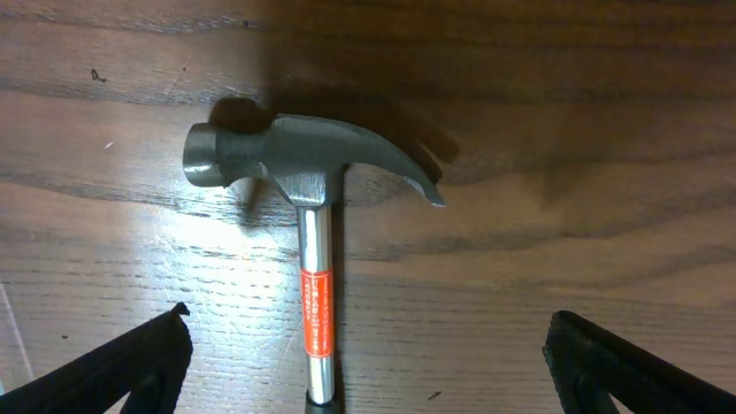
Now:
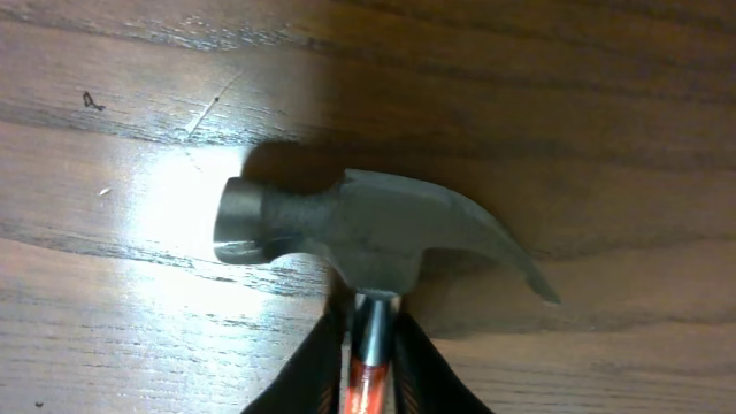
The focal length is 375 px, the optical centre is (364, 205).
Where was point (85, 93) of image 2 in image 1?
[93, 70]
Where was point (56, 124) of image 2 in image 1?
[73, 95]
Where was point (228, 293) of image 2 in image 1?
[205, 227]
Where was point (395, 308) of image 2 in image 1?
[324, 219]
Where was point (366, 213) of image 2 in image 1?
[290, 140]
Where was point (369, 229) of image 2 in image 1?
[293, 152]
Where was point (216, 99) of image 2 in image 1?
[184, 69]
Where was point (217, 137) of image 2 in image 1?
[187, 98]
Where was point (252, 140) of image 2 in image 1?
[212, 99]
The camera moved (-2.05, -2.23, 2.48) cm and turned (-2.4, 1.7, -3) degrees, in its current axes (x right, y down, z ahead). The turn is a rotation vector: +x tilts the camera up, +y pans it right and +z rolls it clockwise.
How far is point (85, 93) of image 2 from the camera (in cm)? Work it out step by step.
Match in image 1: (93, 70)
Lens distortion: small
Without the rotation = (93, 70) rotated by (2.4, -1.7, 3) degrees = (79, 34)
Shift in y = 34 - 93 = -59 px
Pixels from centre = 34 - 205 = -171 px
Depth = (focal length * move down - pixels from centre * move ahead) / shift = (375 * (-2.23) - (-171) * 2.48) / (-59) = (-836.25 - (-424.08)) / (-59) = -412.17 / (-59) = 7.0 cm
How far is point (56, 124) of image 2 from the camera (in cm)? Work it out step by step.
Match in image 1: (73, 95)
Lens distortion: small
Without the rotation = (73, 95) rotated by (2.4, -1.7, 3) degrees = (57, 59)
Shift in y = 59 - 124 = -65 px
Pixels from centre = 59 - 205 = -146 px
Depth = (focal length * move down - pixels from centre * move ahead) / shift = (375 * (-2.23) - (-146) * 2.48) / (-65) = (-836.25 - (-362.08)) / (-65) = -474.17 / (-65) = 7.3 cm
